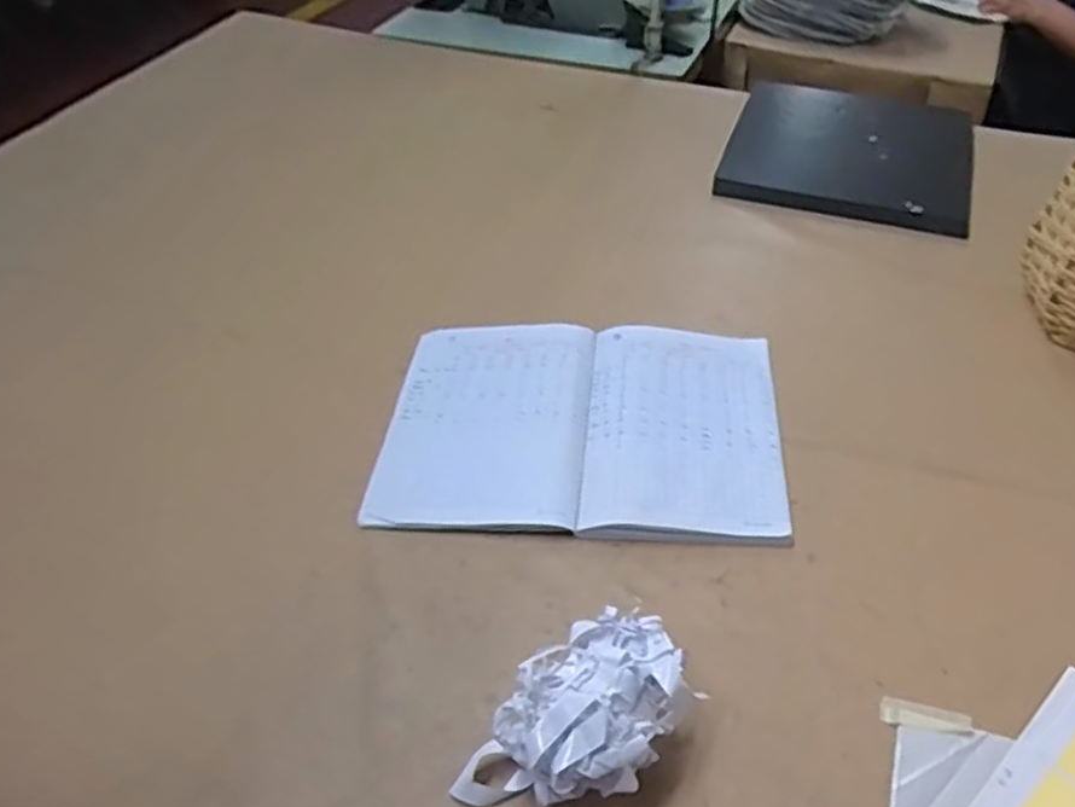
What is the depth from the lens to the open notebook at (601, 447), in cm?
71.5
